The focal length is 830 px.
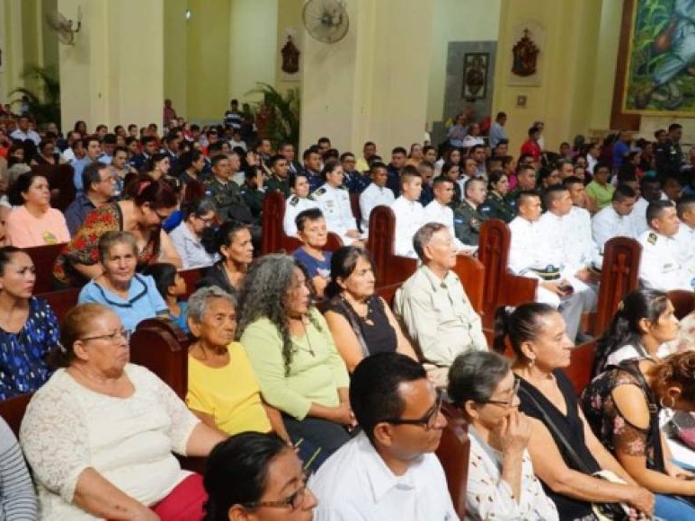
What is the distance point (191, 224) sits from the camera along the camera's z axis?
5.71 m

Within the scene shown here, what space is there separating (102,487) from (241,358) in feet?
3.10

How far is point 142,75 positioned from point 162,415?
977 centimetres

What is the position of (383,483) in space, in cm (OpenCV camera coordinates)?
(9, 59, 219)

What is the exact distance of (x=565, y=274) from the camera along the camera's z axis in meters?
6.76

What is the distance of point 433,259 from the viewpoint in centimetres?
452

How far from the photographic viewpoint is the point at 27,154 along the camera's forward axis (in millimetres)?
9582

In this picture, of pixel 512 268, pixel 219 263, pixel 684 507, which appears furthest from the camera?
pixel 512 268

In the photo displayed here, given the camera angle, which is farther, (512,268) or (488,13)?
(488,13)

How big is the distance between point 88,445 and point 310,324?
4.38 ft

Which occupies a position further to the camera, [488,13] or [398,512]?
[488,13]

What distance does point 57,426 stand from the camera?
7.92 ft

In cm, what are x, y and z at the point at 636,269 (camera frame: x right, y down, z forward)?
(200, 7, 581)

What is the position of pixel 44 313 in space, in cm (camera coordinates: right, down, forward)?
(-125, 22, 337)

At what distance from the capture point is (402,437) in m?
2.20

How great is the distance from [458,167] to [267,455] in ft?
28.6

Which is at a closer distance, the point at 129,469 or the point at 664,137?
the point at 129,469

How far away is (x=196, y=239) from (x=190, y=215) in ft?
0.57

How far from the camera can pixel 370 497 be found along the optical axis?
217cm

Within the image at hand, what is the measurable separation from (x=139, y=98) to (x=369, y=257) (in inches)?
336

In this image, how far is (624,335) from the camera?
365cm

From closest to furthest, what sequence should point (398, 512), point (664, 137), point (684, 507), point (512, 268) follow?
point (398, 512) < point (684, 507) < point (512, 268) < point (664, 137)

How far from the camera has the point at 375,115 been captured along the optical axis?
10676 millimetres
